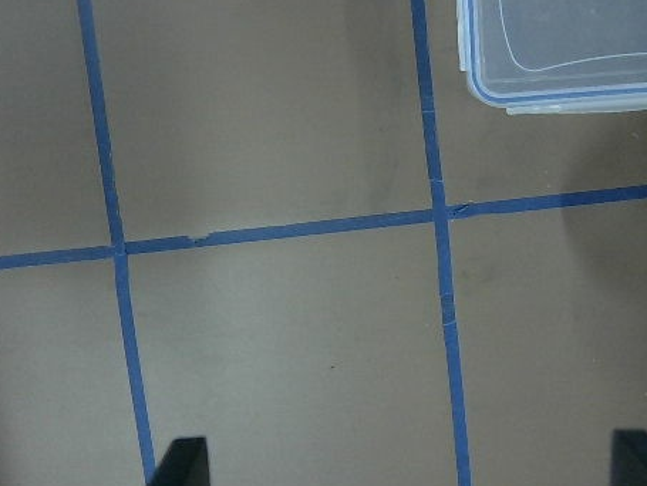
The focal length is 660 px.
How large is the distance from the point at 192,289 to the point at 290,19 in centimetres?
21.4

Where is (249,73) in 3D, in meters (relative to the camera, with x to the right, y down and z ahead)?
(-0.054, -0.124, 0.481)

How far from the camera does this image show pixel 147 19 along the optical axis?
0.481 metres

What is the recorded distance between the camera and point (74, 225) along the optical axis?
50.7cm

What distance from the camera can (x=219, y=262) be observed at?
1.655ft

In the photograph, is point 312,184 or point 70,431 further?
point 70,431

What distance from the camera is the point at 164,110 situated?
490 millimetres

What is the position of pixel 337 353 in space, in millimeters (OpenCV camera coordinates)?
(11, 84, 510)

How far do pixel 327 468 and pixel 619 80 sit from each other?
354mm

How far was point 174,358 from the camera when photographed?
519 mm

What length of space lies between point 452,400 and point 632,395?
0.137 metres

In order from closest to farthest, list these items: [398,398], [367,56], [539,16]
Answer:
1. [539,16]
2. [367,56]
3. [398,398]

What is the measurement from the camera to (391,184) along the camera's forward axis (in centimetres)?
48.7

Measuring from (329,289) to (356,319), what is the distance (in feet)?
0.101

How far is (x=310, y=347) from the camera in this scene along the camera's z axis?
1.676ft

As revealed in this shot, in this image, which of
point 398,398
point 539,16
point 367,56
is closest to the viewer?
point 539,16

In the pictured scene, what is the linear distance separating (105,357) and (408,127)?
29.1cm

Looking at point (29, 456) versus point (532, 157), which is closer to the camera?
point (532, 157)

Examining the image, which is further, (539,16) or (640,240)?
(640,240)

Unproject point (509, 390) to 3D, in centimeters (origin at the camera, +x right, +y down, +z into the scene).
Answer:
(14.3, 11.3, 50.6)

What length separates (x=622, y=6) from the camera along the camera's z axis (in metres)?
0.388

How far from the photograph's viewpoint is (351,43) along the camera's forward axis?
0.473 meters

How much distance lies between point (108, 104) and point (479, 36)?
273 millimetres
